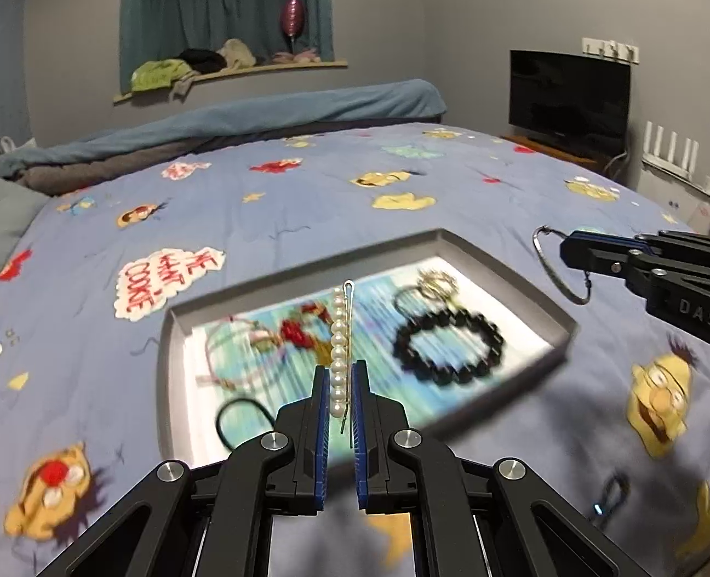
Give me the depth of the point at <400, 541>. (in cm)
Its depth is about 14.5 cm.

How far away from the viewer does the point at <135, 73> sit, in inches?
That's 58.5 in.

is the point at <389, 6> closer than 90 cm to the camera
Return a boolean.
false

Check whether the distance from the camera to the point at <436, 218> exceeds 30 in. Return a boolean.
false

